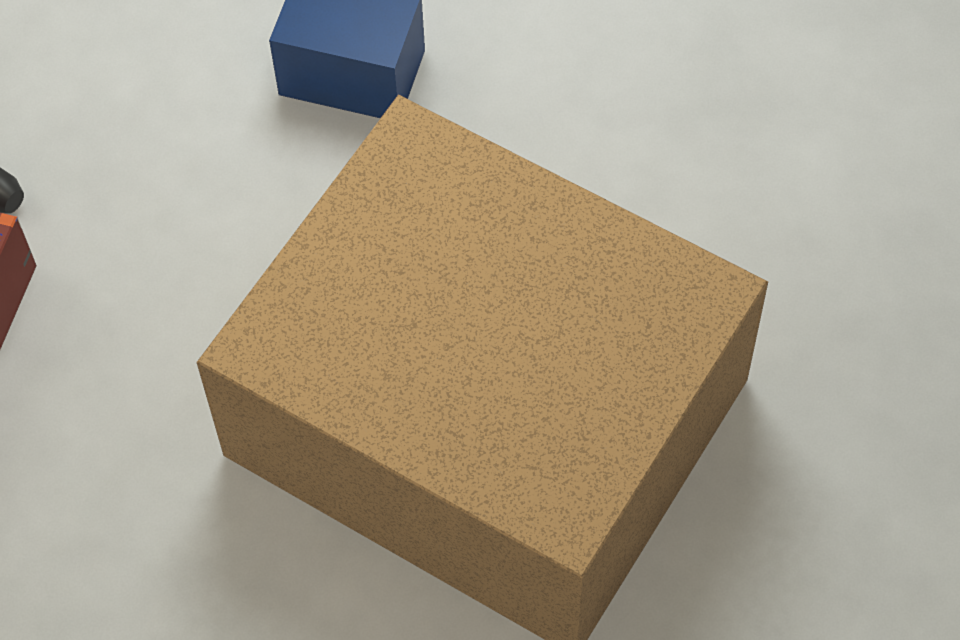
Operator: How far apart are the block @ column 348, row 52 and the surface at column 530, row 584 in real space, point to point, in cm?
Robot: 26.9 cm
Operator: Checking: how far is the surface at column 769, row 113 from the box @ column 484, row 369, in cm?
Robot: 23.7 cm
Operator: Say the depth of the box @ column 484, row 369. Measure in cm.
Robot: 82.2 cm
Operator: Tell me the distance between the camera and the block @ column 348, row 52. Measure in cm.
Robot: 94.9 cm
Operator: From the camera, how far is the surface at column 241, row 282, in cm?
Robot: 94.4 cm
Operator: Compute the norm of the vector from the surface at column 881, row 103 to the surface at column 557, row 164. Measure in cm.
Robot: 15.4 cm
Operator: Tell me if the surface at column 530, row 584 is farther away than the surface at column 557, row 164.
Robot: no
